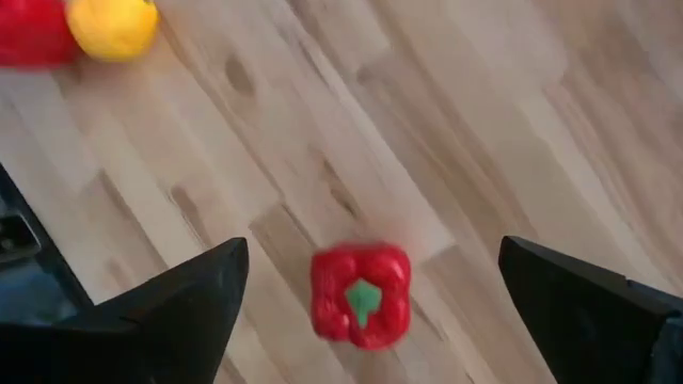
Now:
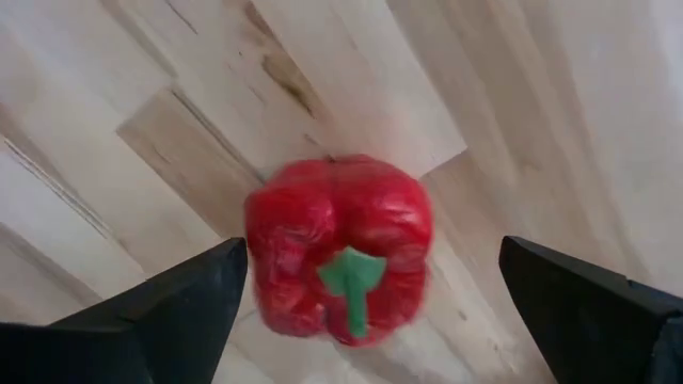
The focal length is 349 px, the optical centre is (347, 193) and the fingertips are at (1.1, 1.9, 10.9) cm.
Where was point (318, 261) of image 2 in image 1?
[345, 288]
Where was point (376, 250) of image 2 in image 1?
[376, 283]
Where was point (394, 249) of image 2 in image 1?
[386, 284]
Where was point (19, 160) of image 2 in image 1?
[194, 238]
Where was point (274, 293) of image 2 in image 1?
[320, 308]
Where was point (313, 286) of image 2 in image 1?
[341, 301]
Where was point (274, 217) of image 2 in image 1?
[323, 264]
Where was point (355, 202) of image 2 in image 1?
[366, 254]
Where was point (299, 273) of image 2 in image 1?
[335, 295]
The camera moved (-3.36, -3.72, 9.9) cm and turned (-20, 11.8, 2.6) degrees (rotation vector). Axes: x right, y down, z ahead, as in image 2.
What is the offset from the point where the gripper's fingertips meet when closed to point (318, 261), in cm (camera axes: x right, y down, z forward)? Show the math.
Match in image 1: (345, 288)
Lens distortion: small
Corrected for the turn = (345, 288) rotated by (20, -11.8, -2.6) degrees = (274, 166)
Shift in y = 166 − 261 = -95 px
Pixels from centre = 166 − 193 = -27 px
Depth = (focal length × move down − pixels from centre × move ahead) ÷ shift = (349 × (-3.72) − (-27) × 9.9) ÷ (-95) = (-1298.28 − (-267.3)) ÷ (-95) = -1030.98 ÷ (-95) = 10.9 cm
Right of the camera = (x − centre x) × depth ÷ focal length = (318 − 347) × 10.9 ÷ 349 = -0.9 cm
Down from the camera = (y − centre y) × depth ÷ focal length = (261 − 193) × 10.9 ÷ 349 = 2.1 cm
From the fingertips = (right, down, depth) − fingertips = (-0.9, 2.1, 10.9) − (1.1, 1.9, 10.9) = (-2.0, 0.2, 0.0) cm
Between the fingers? yes
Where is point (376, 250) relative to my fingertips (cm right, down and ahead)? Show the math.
Match in image 1: (376, 283)
Lens distortion: small
Corrected for the turn = (376, 283) rotated by (20, -11.8, -2.6) degrees = (305, 159)
Shift in y = 159 − 250 = -91 px
Pixels from centre = 159 − 193 = -34 px
Depth = (focal length × move down − pixels from centre × move ahead) ÷ shift = (349 × (-3.72) − (-34) × 9.9) ÷ (-91) = (-1298.28 − (-336.6)) ÷ (-91) = -961.68 ÷ (-91) = 10.6 cm
Right of the camera = (x − centre x) × depth ÷ focal length = (376 − 347) × 10.6 ÷ 349 = 0.9 cm
Down from the camera = (y − centre y) × depth ÷ focal length = (250 − 193) × 10.6 ÷ 349 = 1.7 cm
From the fingertips = (right, down, depth) − fingertips = (0.9, 1.7, 10.6) − (1.1, 1.9, 10.9) = (-0.2, -0.2, -0.3) cm
Between the fingers? yes
